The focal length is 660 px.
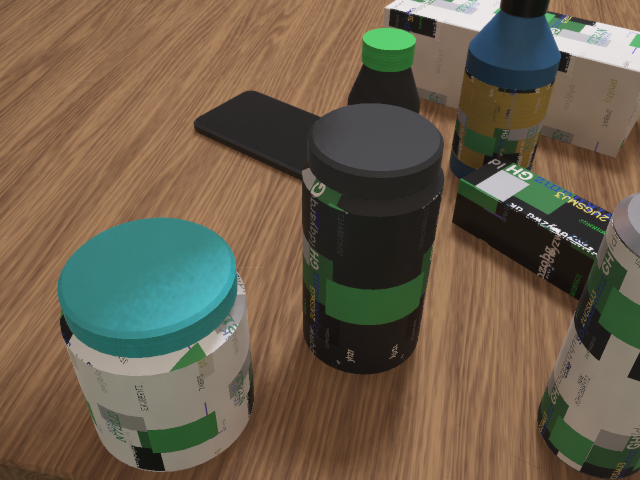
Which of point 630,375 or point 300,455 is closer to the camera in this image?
point 630,375

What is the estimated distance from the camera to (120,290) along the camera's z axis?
26.4 cm

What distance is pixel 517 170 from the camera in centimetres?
43.5

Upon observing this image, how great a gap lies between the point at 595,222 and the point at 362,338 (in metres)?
0.17

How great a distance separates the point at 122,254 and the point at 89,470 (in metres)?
0.11

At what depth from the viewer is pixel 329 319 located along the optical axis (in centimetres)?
32.7

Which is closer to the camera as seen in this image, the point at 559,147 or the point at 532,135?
the point at 532,135

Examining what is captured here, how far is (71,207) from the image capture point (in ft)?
1.51

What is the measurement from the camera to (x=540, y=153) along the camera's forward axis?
51.9 centimetres

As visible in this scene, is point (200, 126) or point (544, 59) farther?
point (200, 126)

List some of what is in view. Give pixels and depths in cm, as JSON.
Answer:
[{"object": "jar", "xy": [368, 234], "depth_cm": 28.4}]

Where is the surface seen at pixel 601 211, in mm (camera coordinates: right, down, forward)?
(171, -17, 403)

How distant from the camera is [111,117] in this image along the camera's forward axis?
553 mm

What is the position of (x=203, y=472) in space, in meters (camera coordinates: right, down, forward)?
(-0.054, 0.109, 0.309)

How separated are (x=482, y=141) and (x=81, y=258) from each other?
29.0 cm

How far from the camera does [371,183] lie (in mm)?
269

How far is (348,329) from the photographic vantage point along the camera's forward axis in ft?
1.07

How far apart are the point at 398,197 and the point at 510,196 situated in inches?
6.42
